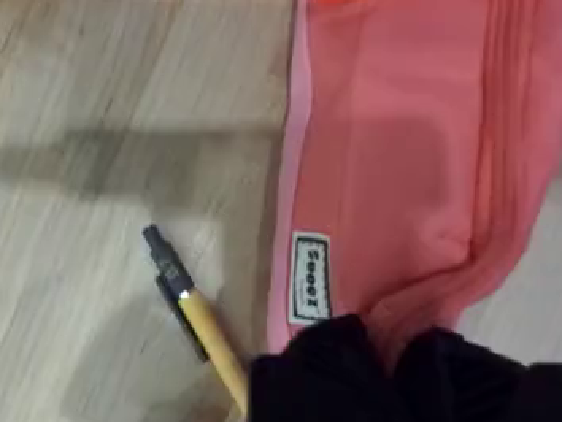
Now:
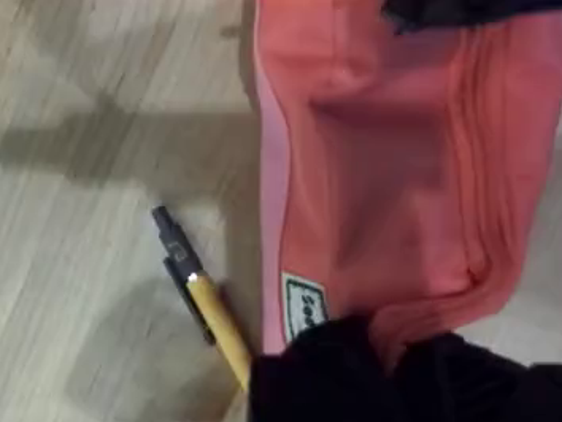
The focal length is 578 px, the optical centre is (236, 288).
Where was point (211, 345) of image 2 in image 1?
[205, 361]
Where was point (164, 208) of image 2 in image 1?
[154, 228]
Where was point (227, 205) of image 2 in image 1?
[217, 223]
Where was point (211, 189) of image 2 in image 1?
[201, 207]
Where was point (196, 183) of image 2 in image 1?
[186, 201]
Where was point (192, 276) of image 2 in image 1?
[184, 294]
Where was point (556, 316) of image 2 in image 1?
[545, 325]
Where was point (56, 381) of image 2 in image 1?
[51, 400]
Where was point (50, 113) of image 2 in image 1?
[40, 136]
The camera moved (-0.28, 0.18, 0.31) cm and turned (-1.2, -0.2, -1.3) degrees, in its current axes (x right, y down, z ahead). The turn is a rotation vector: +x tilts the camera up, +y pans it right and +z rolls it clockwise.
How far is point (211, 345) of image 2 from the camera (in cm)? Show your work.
In image 1: (205, 361)
Lens distortion: small
Corrected for the turn = (205, 361) rotated by (1.2, 0.2, 1.3) degrees = (206, 348)
Disparity in x = 206 - 211 = -5 px, too small to triangulate
Depth by eye: about 25.8 cm
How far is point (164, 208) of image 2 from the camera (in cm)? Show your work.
In image 1: (154, 228)
Lens distortion: small
Corrected for the turn = (154, 228) rotated by (1.2, 0.2, 1.3) degrees = (157, 214)
Disparity in x = 157 - 164 = -7 px, too small to triangulate
Depth by eye: about 24.9 cm
